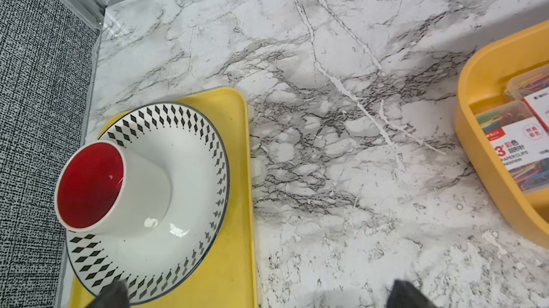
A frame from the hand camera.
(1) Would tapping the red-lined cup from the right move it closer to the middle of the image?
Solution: no
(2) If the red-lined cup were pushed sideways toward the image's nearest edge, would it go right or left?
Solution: left
